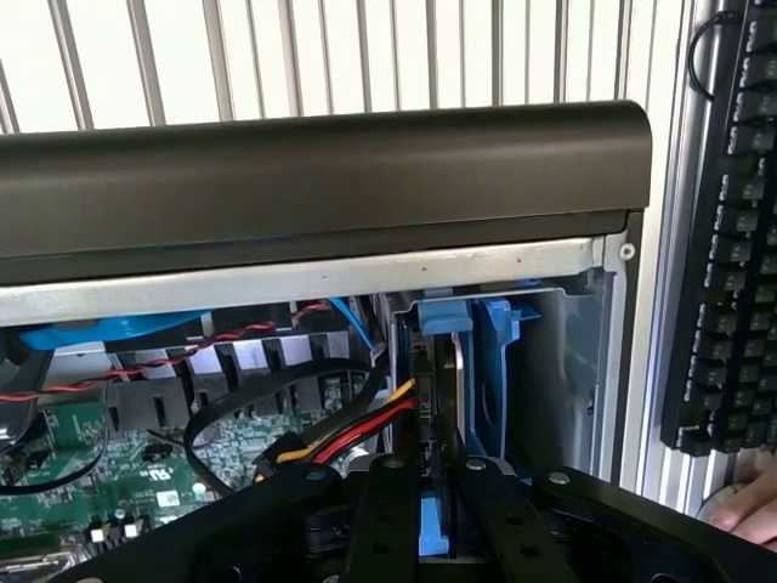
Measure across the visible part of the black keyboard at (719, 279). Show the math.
Physical size ~ 27.3 cm
Endpoints: (719, 55), (719, 451)
Apparent size = 451 - 55 = 396 px
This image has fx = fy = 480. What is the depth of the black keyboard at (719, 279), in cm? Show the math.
Depth = focal length * physical size / apparent size = 480 * 27.3 / 396 = 33.1 cm
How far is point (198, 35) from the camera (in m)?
0.269
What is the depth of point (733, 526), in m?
0.381
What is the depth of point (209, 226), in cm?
12.6
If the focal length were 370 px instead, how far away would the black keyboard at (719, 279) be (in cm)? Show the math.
Depth = focal length * physical size / apparent size = 370 * 27.3 / 396 = 25.5 cm
